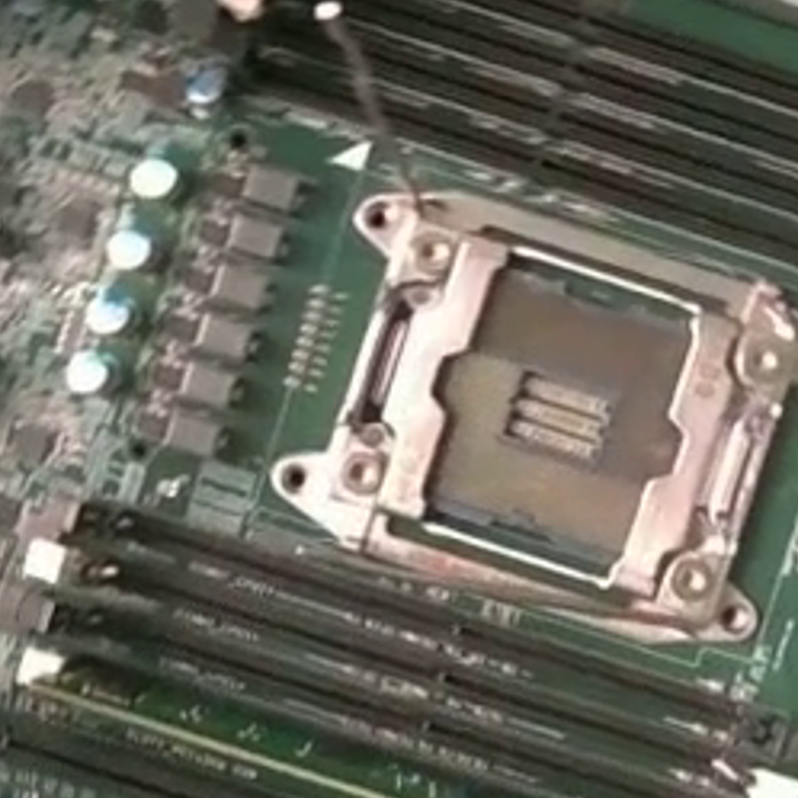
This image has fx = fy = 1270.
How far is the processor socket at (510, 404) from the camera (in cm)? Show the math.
Physical size ≈ 8.3 cm
Opposite edges: (360, 360), (757, 477)
Size in the image = √((757 - 360)² + (477 - 360)²) = 414 px
Depth = focal length × physical size / size in the image = 1270 × 8.3 / 414 = 25.5 cm
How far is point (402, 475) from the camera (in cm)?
25.4
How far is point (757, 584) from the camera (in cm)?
26.0
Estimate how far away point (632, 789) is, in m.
0.26
